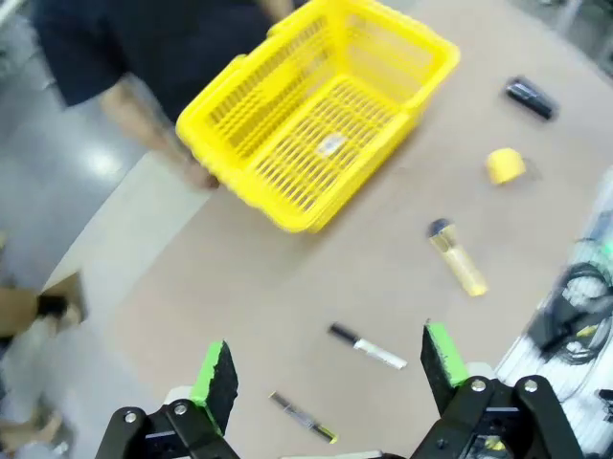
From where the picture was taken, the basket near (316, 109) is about 64.1 cm away.
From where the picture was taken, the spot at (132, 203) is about 173.1 cm away.
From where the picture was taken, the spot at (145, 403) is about 141.9 cm away.
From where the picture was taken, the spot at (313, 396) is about 52.0 cm away.
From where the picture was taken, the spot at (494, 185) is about 55.5 cm away.
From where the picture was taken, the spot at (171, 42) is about 50.6 cm away.
